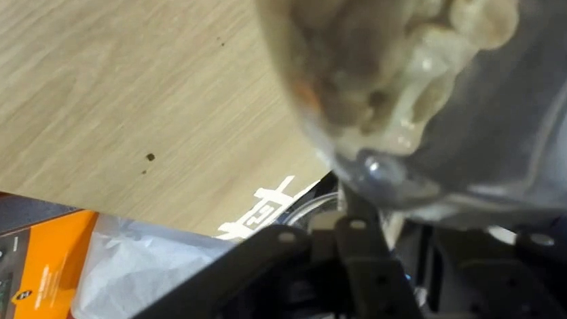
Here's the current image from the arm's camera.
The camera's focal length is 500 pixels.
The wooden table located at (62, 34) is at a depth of 0.195 meters.
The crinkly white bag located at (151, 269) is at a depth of 0.552 meters.
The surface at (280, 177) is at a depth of 0.430 meters.
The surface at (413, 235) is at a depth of 0.144 meters.
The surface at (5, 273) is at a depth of 0.495 meters.
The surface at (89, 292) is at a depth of 0.559 meters.
